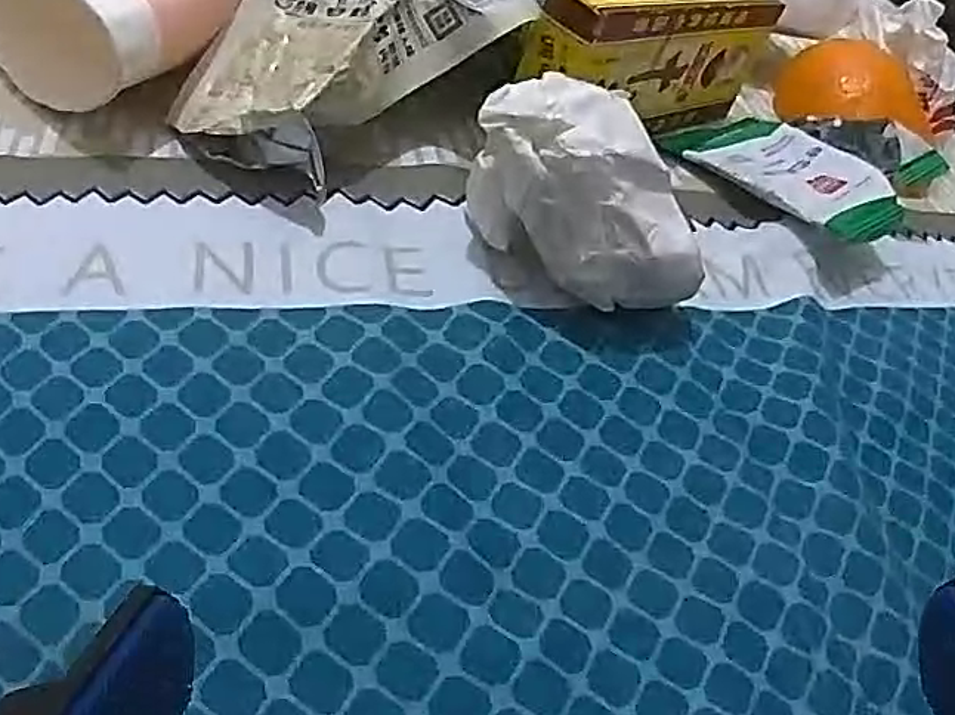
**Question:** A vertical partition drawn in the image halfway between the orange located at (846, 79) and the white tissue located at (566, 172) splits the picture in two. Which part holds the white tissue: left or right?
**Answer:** left

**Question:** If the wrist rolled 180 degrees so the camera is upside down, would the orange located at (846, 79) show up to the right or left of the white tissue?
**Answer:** left

